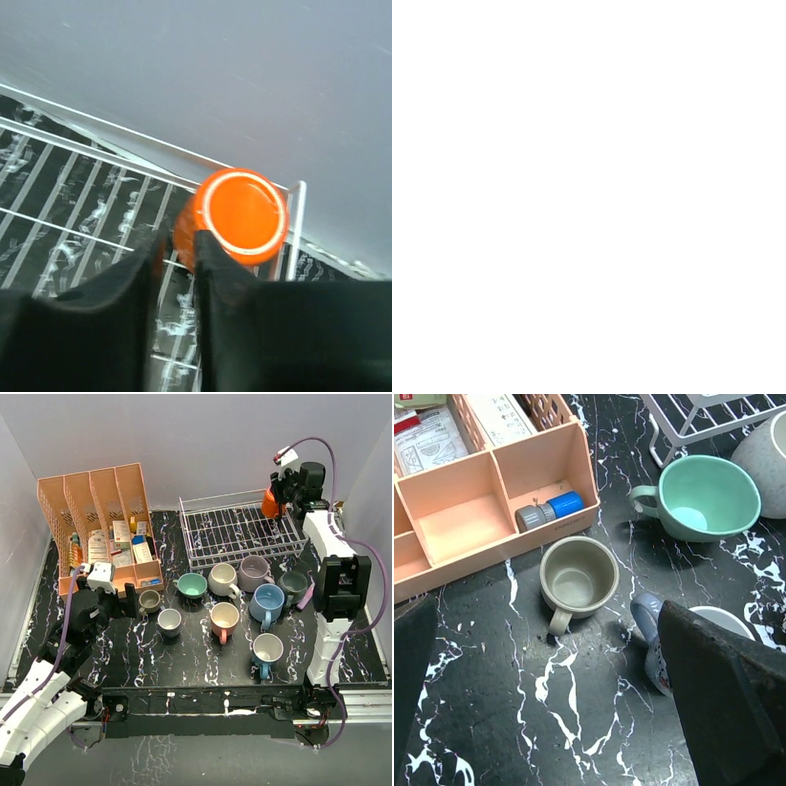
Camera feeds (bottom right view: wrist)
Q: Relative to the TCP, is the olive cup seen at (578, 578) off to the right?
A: yes
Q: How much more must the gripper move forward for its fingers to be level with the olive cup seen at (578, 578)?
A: Close to 0.134 metres.
